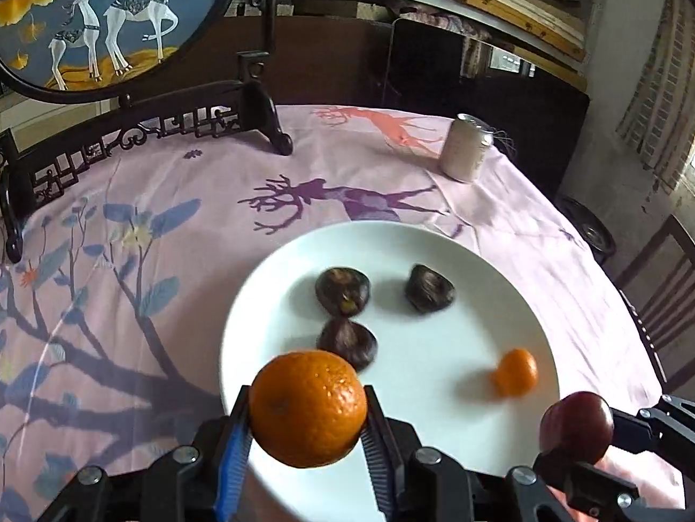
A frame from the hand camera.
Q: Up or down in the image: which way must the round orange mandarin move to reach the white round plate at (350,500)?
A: down
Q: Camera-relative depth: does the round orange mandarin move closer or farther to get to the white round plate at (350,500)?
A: farther
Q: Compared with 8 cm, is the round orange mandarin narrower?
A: yes
